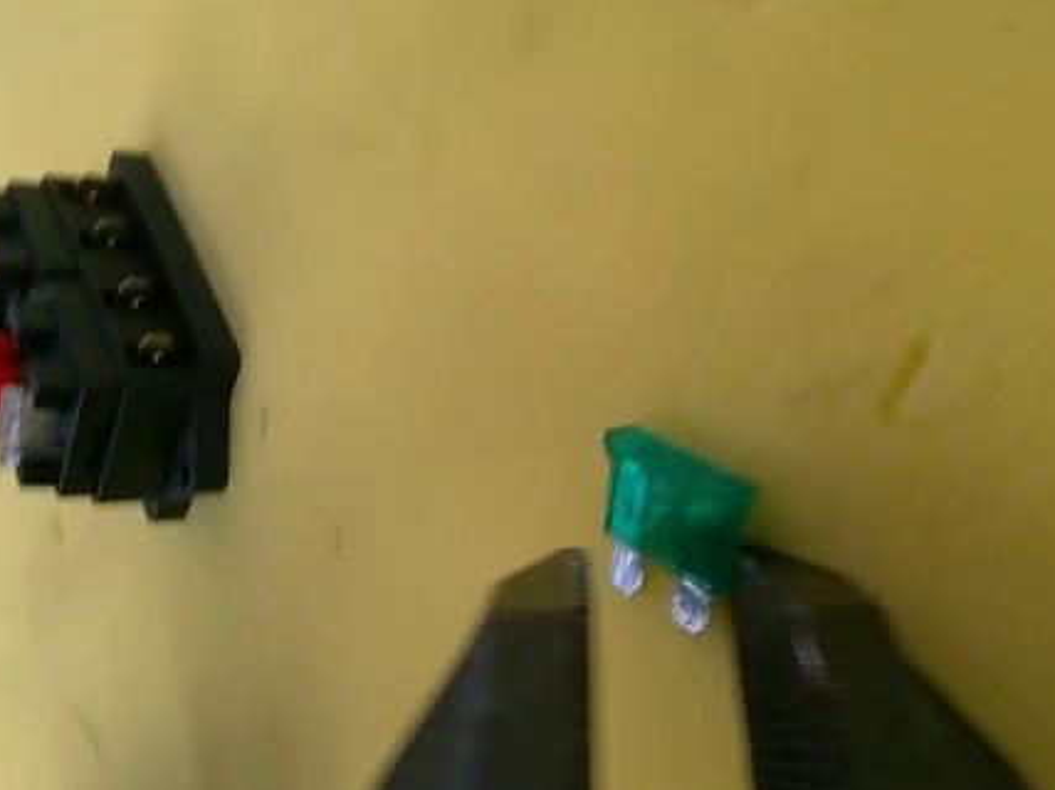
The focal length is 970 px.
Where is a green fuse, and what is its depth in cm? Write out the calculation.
Position in the image: (670, 497)
Edges: (607, 498), (736, 565)
Size in the image = √((736 − 607)² + (565 − 498)²) = 145 px
Real size ≈ 1.5 cm
Distance from the camera = focal length × real size / size in the image = 970 × 1.5 / 145 = 10.0 cm
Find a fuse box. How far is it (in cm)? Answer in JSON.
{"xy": [107, 334], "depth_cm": 17.8}
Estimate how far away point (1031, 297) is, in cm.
7.5
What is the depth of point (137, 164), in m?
0.201
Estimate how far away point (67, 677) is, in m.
0.287
